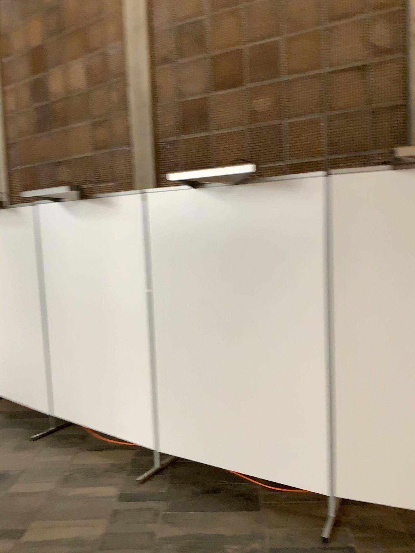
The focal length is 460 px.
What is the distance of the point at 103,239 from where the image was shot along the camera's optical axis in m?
3.35

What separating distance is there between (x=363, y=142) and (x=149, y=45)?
5.61 feet

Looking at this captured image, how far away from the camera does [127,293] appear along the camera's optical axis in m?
3.25

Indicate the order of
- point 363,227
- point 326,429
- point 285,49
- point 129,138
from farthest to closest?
point 129,138
point 285,49
point 326,429
point 363,227

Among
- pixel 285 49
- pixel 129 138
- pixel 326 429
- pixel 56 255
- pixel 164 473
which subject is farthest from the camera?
pixel 56 255

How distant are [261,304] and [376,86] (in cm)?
140

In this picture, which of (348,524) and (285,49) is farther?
(285,49)

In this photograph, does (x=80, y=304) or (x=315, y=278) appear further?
(x=80, y=304)

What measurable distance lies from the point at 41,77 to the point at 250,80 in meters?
2.11

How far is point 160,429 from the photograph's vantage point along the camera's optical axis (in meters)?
3.22

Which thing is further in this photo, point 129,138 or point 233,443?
point 129,138

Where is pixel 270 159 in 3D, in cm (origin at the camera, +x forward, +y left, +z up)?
(293, -41, 71)

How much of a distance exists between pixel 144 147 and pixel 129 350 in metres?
1.49

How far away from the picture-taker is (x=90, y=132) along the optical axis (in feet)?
12.3

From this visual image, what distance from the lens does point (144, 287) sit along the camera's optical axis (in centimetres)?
314

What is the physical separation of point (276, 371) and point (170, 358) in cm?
76

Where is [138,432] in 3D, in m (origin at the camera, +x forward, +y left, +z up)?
(3.33, 0.50, -1.17)

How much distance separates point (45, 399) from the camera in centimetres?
406

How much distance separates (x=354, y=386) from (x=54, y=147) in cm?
315

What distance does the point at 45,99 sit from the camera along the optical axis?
4.03 meters

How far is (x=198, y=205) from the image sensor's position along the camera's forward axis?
9.45ft

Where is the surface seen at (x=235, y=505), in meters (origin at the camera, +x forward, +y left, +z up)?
(2.76, -0.17, -1.41)

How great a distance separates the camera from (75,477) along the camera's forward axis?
316 centimetres
